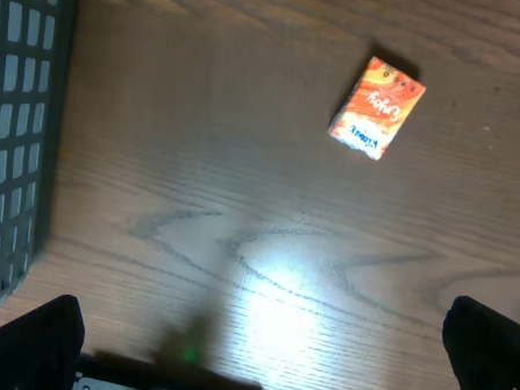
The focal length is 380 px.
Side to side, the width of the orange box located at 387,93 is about 0.048 meters.
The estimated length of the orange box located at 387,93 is 0.073 meters.
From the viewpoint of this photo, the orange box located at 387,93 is 0.314 meters away.
